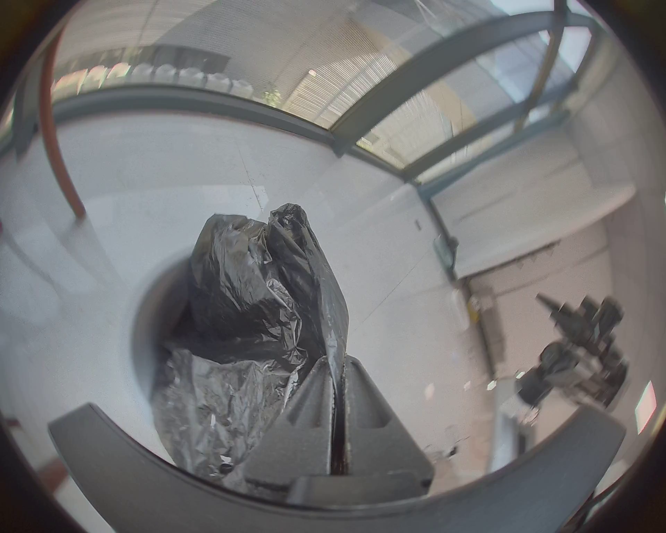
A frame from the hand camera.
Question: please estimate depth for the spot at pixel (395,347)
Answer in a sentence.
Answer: That's 714 millimetres.

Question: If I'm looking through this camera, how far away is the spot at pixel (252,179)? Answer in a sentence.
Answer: It's roughly 511 millimetres from the lens.

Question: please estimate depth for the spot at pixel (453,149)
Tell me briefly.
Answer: Approximately 1357 millimetres.

